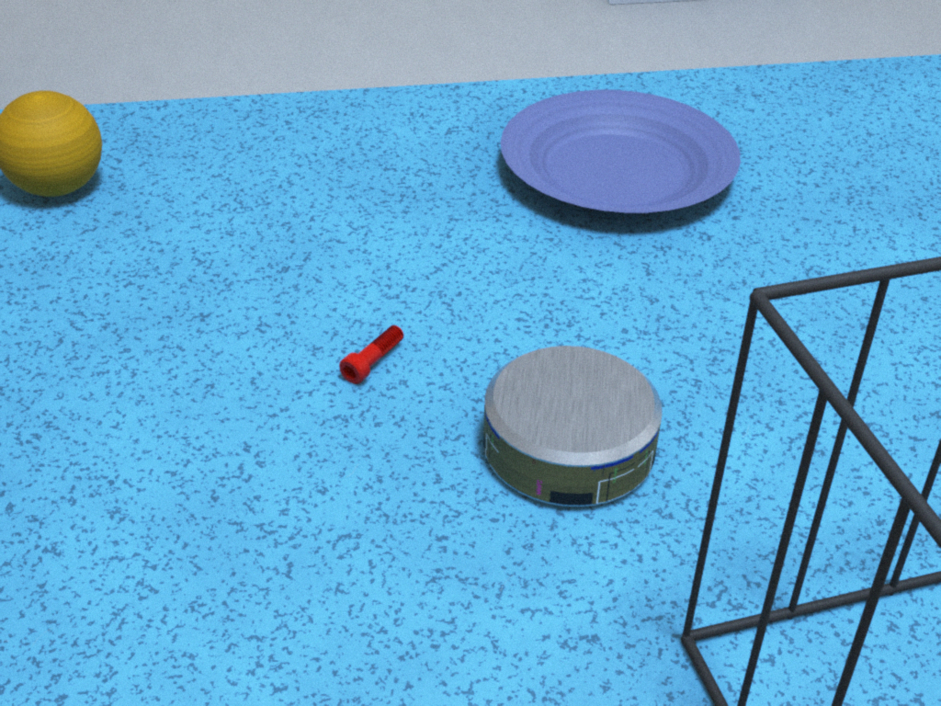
Please report the distance between the lens and the plate at 620,151. Answer: Depth: 0.847 m.
The can at 571,426 is less than 0.4 m from camera, true? Answer: Nope.
The ball at 49,143 is how far from the camera? Answer: It's about 0.754 m away.
Tell me how much more distant point 730,17 is than point 399,331. Answer: Approximately 2.331 m.
Tell me how far into the scene the bolt at 369,355 sits, measured from the camera. Answer: Maybe 0.666 m.
